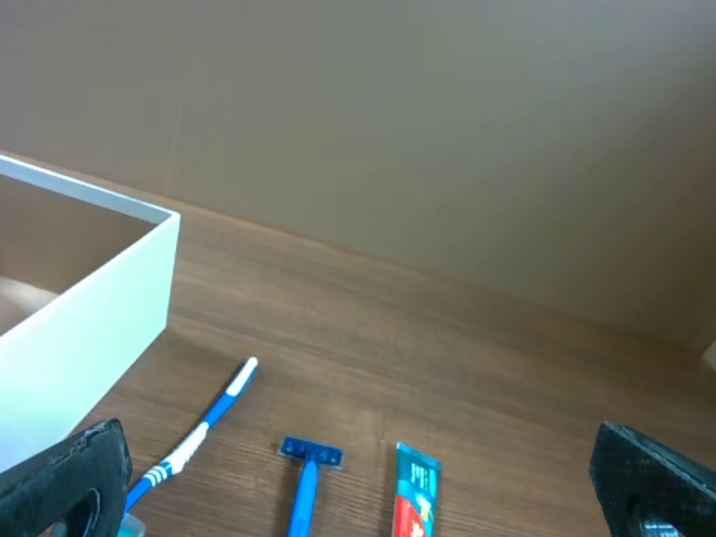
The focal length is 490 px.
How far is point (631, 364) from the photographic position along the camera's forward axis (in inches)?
23.03

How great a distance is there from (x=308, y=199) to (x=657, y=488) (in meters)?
0.556

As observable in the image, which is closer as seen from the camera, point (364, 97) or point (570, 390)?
point (570, 390)

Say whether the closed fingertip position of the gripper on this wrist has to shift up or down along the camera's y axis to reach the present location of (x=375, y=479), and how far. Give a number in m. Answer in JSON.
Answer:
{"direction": "down", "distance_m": 0.106}

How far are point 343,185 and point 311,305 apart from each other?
0.177 meters

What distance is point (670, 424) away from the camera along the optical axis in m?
0.490

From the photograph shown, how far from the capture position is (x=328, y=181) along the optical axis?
1.950ft

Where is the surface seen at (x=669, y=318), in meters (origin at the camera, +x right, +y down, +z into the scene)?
(0.433, 0.070, 0.656)

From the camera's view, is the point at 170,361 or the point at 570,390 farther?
the point at 570,390

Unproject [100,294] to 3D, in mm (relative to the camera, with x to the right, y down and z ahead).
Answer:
(-139, 14, 264)

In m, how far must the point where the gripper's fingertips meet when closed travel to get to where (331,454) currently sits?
0.240

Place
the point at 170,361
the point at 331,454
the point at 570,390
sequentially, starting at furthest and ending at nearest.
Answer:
the point at 570,390
the point at 170,361
the point at 331,454

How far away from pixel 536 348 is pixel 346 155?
0.316 meters

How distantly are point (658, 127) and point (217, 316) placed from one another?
52.6 cm

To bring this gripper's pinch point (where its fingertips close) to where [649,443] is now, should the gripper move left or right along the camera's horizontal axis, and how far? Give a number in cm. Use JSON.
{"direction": "right", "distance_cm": 4.7}

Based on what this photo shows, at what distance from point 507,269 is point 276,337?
0.347 m

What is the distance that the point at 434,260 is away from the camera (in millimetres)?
636

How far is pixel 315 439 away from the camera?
1.108 feet

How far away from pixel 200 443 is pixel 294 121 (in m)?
0.381

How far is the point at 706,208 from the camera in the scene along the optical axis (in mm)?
584

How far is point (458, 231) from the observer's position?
615 mm

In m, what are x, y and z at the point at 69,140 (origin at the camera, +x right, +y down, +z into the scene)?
(-0.348, -0.154, 0.590)

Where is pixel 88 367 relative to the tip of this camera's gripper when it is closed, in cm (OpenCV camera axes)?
(-15.8, 2.3, 18.7)

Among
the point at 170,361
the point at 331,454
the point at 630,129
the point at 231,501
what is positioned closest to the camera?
the point at 231,501

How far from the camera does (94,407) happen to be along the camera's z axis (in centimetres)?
30.8

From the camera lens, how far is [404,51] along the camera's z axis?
523 millimetres
